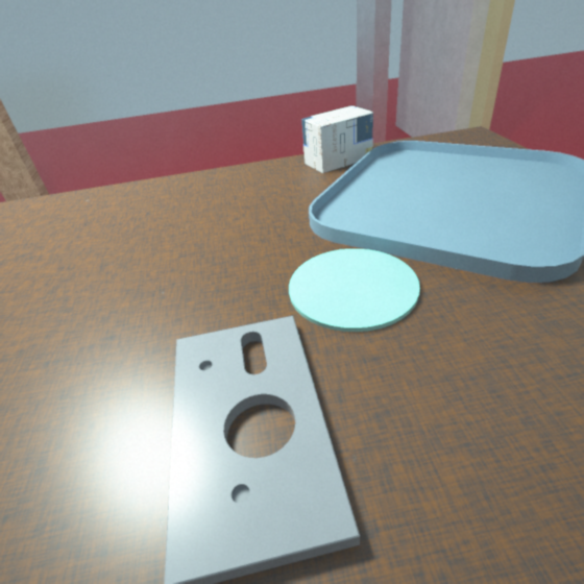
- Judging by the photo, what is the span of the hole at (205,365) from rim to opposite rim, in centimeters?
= 0.8
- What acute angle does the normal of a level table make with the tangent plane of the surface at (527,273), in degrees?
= 0
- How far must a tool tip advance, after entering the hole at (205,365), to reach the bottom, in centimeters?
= 0.4
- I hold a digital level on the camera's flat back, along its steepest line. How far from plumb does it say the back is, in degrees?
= 38
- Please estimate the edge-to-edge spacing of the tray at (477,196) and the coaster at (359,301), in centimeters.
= 0.5
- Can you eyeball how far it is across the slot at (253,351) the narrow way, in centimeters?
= 1.4
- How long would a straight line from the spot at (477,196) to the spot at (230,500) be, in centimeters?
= 36.1
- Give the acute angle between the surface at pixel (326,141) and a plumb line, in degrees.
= 0
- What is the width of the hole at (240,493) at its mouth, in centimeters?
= 0.9
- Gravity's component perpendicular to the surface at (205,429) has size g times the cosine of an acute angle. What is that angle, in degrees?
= 0
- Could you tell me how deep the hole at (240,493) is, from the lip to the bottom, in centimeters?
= 0.3
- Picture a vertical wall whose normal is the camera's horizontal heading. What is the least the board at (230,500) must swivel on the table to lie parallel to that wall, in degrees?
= 79
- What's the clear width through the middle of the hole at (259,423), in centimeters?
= 3.9
